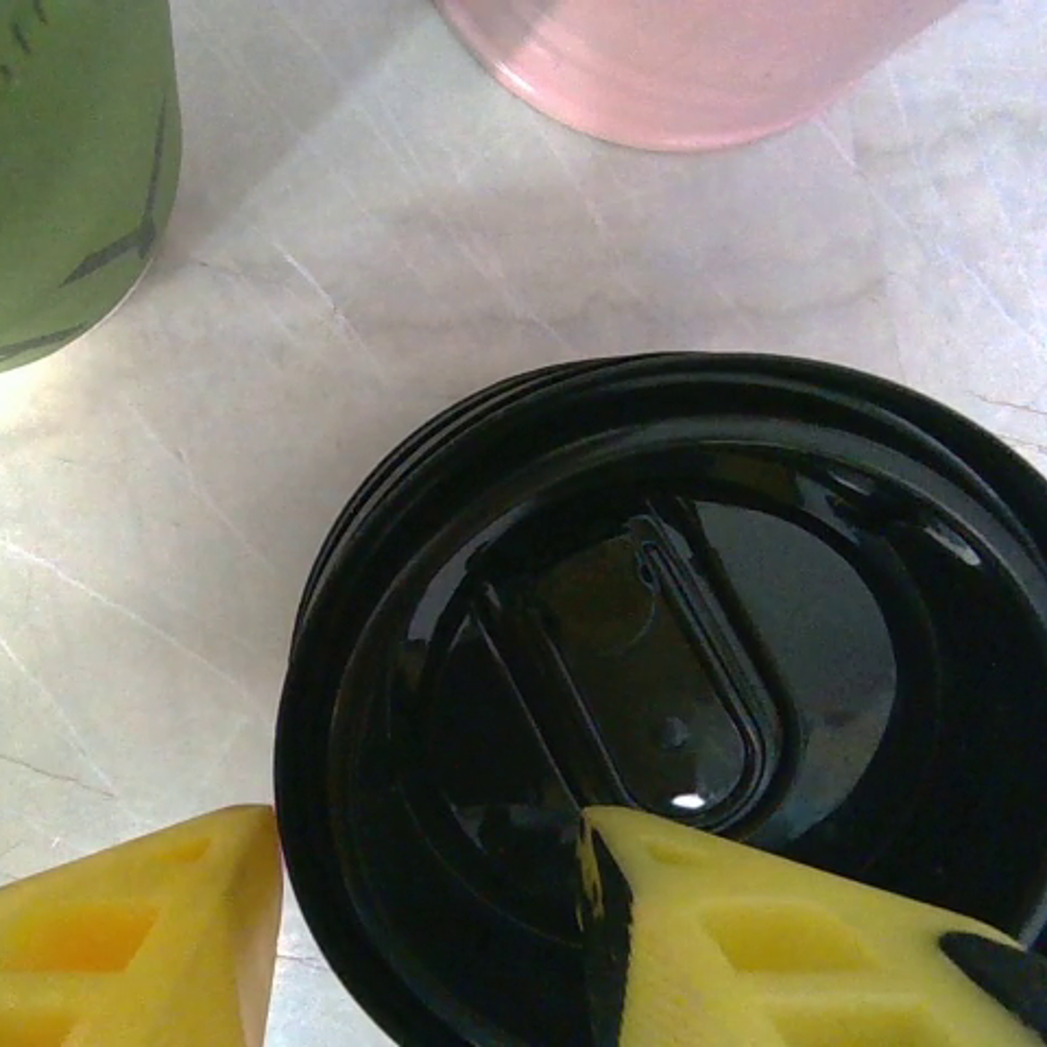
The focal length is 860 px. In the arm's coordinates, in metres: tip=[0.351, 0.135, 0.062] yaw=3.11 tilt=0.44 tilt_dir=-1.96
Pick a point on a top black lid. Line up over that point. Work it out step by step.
Top black lid: at (709, 699)
Spot straight below the gripper: (409, 800)
Gap right in the picture ≈ 0.041 m
Gap up in the picture ≈ 0.010 m
Picture right, in the arm's axes = (cos(yaw), sin(yaw)) = (cos(3.11), sin(3.11)) = (-1.000, 0.032)
Picture up, in the arm's axes = (-sin(yaw), cos(yaw)) = (-0.032, -1.000)
Move = gap right × picture right + gap up × picture up = 0.041 × (-1.000, 0.032) + 0.010 × (-0.032, -1.000) = (-0.041, -0.009) m
Goal = tip + move = (0.351, 0.135) + (-0.041, -0.009) = (0.310, 0.126) m
Length of the move = √((-0.041)² + (-0.009)²) = 0.042 m
Lined up already (within 0.02 m)? 0.042 ≥ 0.02, so no
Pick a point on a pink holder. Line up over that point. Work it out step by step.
Pink holder: at (688, 55)
Spot straight below the gripper: (409, 800)
Gap right in the picture ≈ 0.038 m
Gap up in the picture ≈ 0.094 m
Picture right, in the arm's axes = (cos(yaw), sin(yaw)) = (cos(3.11), sin(3.11)) = (-1.000, 0.032)
Picture up, in the arm's axes = (-sin(yaw), cos(yaw)) = (-0.032, -1.000)
Move = gap right × picture right + gap up × picture up = 0.038 × (-1.000, 0.032) + 0.094 × (-0.032, -1.000) = (-0.041, -0.093) m
Goal = tip + move = (0.351, 0.135) + (-0.041, -0.093) = (0.310, 0.042) m
Length of the move = √((-0.041)² + (-0.093)²) = 0.102 m
Lined up already (within 0.02 m)? 0.102 ≥ 0.02, so no
